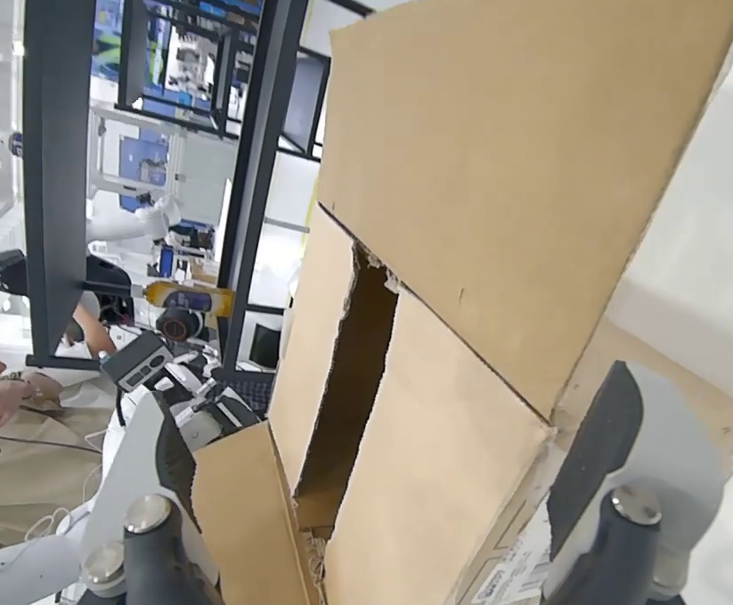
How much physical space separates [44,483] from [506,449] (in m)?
0.965

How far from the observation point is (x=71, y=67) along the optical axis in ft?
2.422

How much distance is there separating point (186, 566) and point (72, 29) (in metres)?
0.911

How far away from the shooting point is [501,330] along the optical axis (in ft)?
0.454

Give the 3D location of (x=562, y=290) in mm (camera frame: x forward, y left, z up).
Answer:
(117, -55, 3)

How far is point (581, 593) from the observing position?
0.189ft

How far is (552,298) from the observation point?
12.1 centimetres

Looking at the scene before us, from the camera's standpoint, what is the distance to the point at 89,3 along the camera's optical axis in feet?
2.573

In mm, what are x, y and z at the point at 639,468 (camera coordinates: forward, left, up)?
(70, -48, -30)

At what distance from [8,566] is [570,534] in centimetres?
75.9

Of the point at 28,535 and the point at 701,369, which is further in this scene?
the point at 28,535

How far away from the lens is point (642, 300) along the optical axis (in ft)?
0.841

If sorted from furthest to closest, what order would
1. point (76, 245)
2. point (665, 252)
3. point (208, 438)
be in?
1. point (76, 245)
2. point (208, 438)
3. point (665, 252)

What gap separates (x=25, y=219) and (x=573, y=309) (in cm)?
81.1

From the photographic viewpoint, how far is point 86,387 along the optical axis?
98.6 centimetres

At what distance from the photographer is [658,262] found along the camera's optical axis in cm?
25.1

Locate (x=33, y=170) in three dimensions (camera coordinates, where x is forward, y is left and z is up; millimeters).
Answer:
(657, 486, 190)

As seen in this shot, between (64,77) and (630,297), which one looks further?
(64,77)

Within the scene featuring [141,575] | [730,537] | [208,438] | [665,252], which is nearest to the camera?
[141,575]

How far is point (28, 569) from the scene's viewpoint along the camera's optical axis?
0.547 m

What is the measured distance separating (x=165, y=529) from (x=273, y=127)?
27.58 inches

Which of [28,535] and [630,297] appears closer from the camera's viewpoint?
[630,297]

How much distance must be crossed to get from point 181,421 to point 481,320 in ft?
1.406
